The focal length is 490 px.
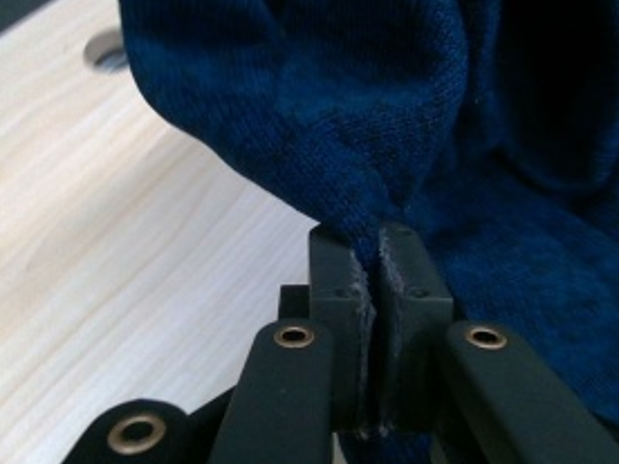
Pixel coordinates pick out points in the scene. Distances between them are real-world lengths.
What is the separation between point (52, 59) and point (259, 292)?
25.1cm

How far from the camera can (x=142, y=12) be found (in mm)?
109

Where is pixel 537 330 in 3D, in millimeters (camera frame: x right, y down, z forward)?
(73, 32, 155)

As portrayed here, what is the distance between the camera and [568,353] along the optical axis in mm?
156

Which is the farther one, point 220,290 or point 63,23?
point 63,23

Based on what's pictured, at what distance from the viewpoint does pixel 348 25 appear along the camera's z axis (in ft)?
0.433

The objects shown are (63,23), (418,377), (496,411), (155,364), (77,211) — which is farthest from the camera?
(63,23)

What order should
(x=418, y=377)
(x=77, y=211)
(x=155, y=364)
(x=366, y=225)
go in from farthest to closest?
(x=77, y=211)
(x=155, y=364)
(x=366, y=225)
(x=418, y=377)

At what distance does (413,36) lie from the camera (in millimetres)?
121

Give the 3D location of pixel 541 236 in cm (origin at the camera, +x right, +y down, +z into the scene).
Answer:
(8.2, 0.2, 17.1)

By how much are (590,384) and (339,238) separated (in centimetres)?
10.6

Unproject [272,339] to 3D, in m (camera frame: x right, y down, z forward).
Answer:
(-0.005, 0.016, 0.072)

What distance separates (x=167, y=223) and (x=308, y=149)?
0.703 feet

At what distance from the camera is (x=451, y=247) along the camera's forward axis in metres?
0.167

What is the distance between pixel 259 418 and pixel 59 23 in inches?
16.80

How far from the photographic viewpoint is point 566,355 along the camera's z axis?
15.5 centimetres

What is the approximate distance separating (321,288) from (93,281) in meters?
0.235

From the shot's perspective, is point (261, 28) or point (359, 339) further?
point (261, 28)

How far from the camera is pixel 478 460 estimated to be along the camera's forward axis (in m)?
0.065

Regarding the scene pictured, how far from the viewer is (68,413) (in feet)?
0.808

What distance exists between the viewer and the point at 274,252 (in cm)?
28.9

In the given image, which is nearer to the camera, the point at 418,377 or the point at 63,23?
the point at 418,377

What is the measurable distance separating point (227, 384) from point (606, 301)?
17.7 centimetres
